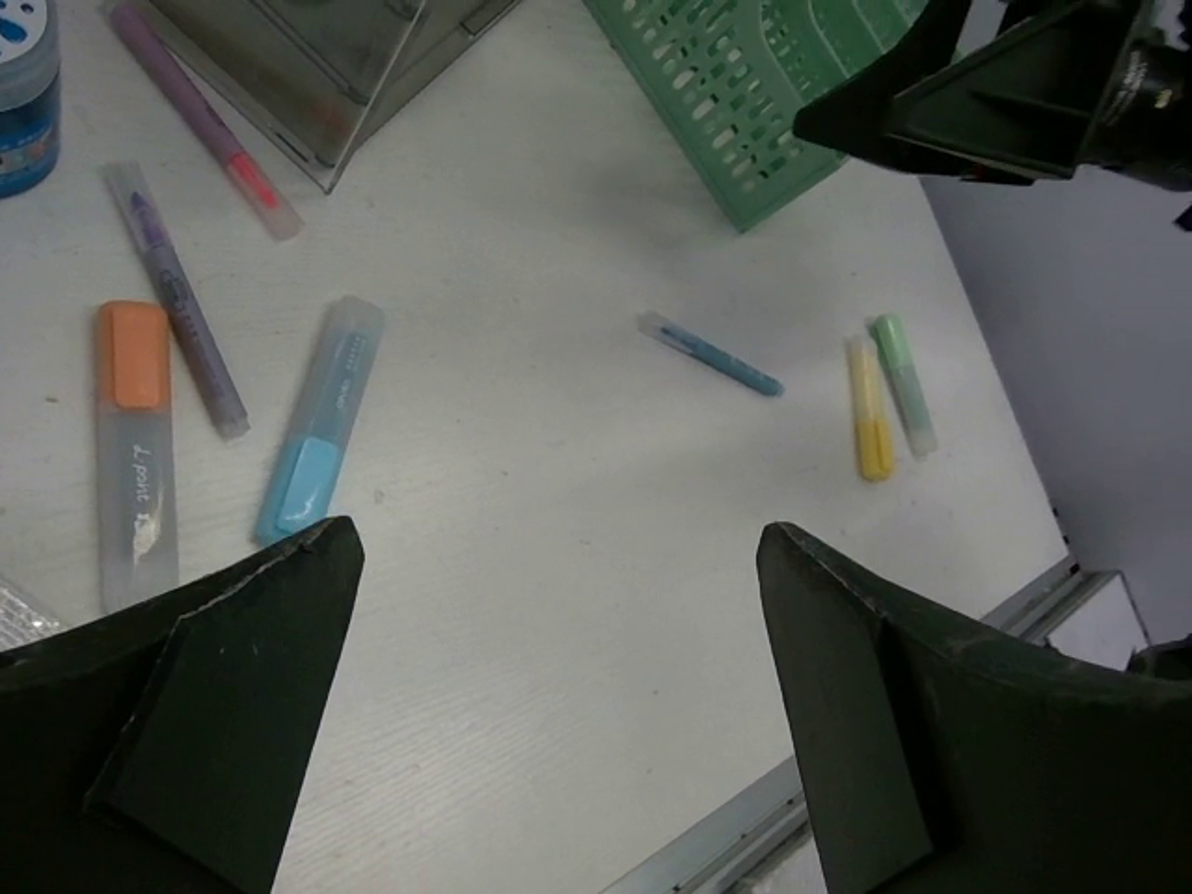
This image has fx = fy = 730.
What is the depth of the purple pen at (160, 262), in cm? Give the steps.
Actual span ≈ 12.4 cm
Edge pixels: (116, 162), (237, 436)
Apparent span = √((237 - 116)² + (436 - 162)²) = 300 px
Depth = focal length × actual span / apparent span = 730 × 12.4 / 300 = 30.2 cm
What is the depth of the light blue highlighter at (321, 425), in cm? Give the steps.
Actual span ≈ 2.4 cm
Edge pixels: (293, 416), (348, 434)
Apparent span = √((348 - 293)² + (434 - 416)²) = 58 px
Depth = focal length × actual span / apparent span = 730 × 2.4 / 58 = 30.2 cm
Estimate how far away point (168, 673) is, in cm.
8.3
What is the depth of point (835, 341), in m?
0.57
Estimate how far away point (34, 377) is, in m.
0.26
